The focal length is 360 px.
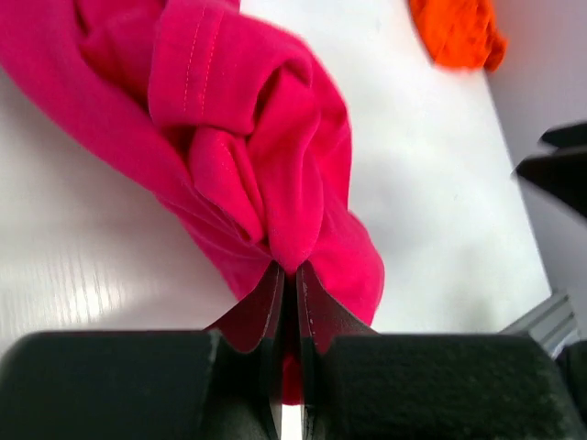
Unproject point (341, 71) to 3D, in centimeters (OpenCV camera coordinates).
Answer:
(4.8, -16.1, 37.5)

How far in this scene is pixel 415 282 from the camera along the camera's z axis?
0.370 metres

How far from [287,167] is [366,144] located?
0.246 m

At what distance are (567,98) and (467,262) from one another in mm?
376

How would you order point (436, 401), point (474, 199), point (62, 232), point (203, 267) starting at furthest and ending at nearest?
point (474, 199), point (203, 267), point (62, 232), point (436, 401)

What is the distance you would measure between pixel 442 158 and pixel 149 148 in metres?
0.408

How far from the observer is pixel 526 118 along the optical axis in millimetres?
632

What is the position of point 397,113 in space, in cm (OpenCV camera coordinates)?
(12.1, -13.3, 42.5)

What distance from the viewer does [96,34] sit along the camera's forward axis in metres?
0.159

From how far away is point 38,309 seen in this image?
0.178 m

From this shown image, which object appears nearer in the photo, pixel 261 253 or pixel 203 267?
pixel 261 253

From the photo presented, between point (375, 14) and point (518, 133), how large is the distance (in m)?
0.369

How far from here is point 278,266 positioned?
0.135 m

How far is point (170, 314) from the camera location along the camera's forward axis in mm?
215

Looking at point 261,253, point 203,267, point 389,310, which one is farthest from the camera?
point 389,310

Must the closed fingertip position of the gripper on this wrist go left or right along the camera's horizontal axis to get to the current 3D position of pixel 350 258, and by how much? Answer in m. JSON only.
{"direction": "right", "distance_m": 0.026}

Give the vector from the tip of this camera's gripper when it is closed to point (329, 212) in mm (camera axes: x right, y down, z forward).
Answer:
(17, -23, 12)

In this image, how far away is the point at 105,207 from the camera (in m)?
0.206

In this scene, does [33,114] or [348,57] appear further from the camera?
[348,57]

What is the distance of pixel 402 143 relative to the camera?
415mm

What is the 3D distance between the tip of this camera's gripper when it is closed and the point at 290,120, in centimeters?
6.2

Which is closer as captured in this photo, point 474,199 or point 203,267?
point 203,267

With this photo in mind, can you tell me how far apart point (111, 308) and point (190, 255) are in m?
0.055

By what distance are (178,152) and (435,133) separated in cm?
40.5

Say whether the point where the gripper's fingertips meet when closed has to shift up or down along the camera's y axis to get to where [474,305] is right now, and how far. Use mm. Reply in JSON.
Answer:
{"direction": "down", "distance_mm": 80}

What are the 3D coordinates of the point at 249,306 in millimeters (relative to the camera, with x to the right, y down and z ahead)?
(-12, 21, 95)

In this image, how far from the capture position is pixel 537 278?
1.891 feet
